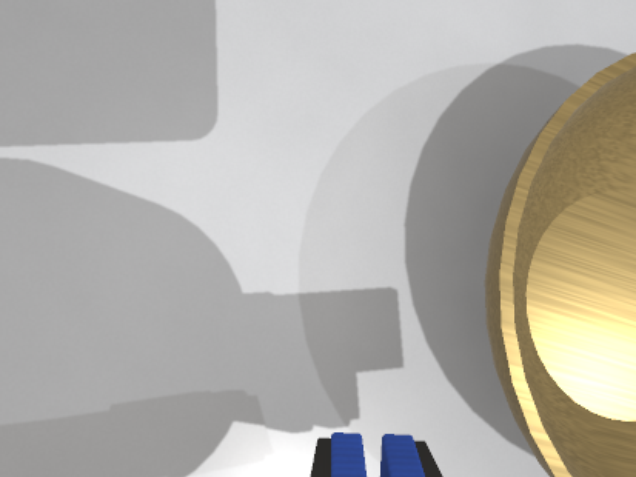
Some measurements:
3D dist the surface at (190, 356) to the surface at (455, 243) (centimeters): 7.6
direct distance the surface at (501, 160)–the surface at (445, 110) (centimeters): 2.2
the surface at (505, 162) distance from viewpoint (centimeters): 15.0
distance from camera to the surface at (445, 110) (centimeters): 14.8
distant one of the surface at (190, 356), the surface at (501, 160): surface at (501, 160)
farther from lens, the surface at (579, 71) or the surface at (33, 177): surface at (579, 71)
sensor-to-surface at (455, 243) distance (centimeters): 14.3
